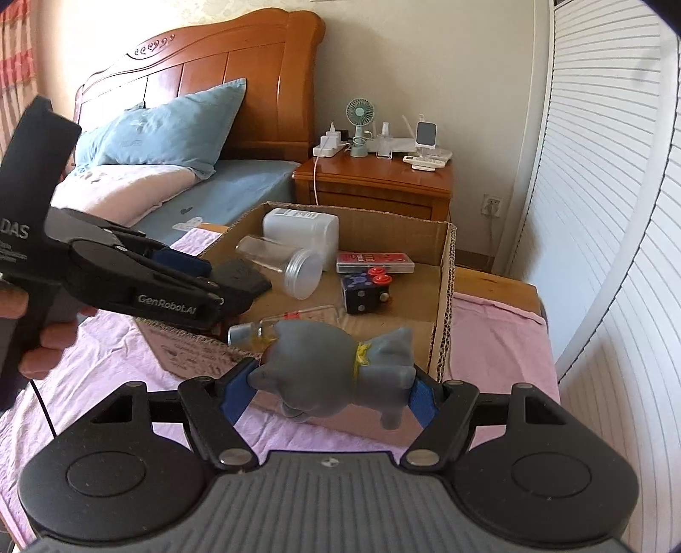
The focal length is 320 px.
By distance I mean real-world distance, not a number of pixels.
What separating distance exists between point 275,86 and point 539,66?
95.7 centimetres

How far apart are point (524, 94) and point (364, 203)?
2.487 feet

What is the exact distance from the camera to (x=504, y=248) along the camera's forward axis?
1.204 m

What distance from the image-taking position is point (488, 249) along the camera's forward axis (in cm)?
126.2

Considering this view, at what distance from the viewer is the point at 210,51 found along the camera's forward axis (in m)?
0.949

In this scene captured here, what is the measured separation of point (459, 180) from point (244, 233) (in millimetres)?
1031

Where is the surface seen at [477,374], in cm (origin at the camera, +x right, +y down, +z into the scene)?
(13.8, 7.9, 27.1)

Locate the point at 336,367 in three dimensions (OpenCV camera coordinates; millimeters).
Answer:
(2, 30, 124)

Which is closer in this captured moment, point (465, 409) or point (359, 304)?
point (465, 409)

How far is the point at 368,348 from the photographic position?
0.131 m

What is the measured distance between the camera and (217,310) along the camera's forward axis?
16.4cm

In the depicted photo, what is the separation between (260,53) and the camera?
2.969 feet

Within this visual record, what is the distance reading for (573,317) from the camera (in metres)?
0.566

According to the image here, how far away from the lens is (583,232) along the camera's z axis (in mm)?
559

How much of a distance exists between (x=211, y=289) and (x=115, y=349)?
0.230 m

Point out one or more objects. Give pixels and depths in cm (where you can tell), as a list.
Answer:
- headboard (204,72): 99.2 cm
- blue pillow (170,128): 89.7 cm
- bottle (243,335)
- grey toy elephant (336,366): 12.5 cm

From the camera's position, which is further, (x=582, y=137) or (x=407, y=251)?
(x=582, y=137)

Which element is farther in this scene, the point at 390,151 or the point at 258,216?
the point at 390,151
